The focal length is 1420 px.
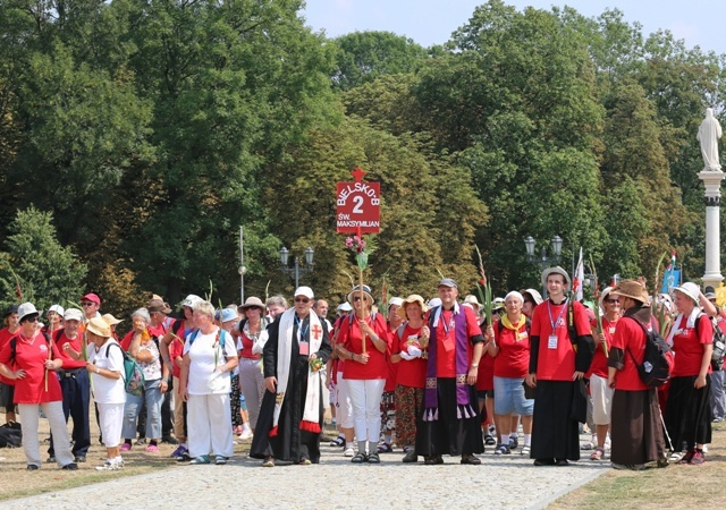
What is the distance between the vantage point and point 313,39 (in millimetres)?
49188

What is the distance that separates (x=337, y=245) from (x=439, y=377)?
1284 inches

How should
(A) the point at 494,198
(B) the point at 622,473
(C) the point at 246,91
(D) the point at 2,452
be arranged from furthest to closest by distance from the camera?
(A) the point at 494,198 → (C) the point at 246,91 → (D) the point at 2,452 → (B) the point at 622,473

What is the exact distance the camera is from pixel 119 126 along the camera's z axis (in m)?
43.5

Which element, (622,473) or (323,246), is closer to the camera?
(622,473)

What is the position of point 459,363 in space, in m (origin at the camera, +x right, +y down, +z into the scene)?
(1.06, 1.18, 15.55)

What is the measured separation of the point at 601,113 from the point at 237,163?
1939cm

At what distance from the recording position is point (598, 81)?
70875 millimetres

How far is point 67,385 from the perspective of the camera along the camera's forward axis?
16672mm

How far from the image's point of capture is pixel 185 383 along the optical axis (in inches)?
633

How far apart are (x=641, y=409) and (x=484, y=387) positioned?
3.20 meters

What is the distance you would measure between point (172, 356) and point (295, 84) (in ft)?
103

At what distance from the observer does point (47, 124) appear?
43000 mm

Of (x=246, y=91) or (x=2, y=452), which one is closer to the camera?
(x=2, y=452)

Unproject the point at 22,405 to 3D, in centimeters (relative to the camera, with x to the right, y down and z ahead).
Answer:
(-373, 164, 1557)

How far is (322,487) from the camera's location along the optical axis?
42.3 feet

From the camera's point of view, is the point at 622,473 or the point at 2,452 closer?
the point at 622,473

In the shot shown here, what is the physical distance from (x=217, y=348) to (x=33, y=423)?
2.16 metres

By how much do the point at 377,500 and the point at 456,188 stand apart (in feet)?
137

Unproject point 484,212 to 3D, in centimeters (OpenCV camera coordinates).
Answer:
(462, -161, 5384)

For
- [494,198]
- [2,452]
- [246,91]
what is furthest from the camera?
[494,198]

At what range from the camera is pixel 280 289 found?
48438mm

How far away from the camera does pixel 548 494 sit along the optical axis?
12.0 metres
